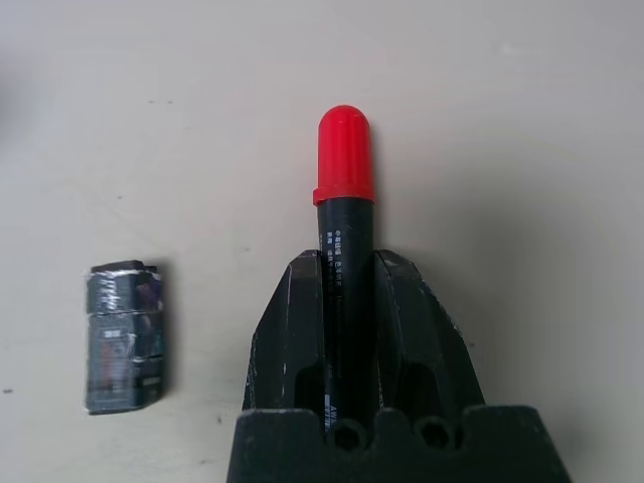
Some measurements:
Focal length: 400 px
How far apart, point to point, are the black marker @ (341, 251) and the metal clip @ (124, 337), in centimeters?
Roughly 6.7 cm in a straight line.
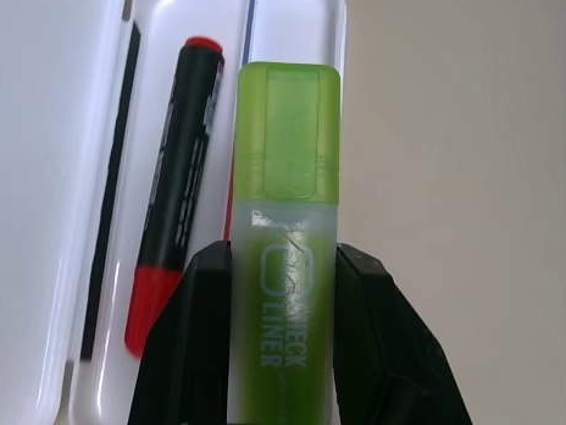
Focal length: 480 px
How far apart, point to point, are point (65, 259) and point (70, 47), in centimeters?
Roughly 7.8 cm in a straight line.
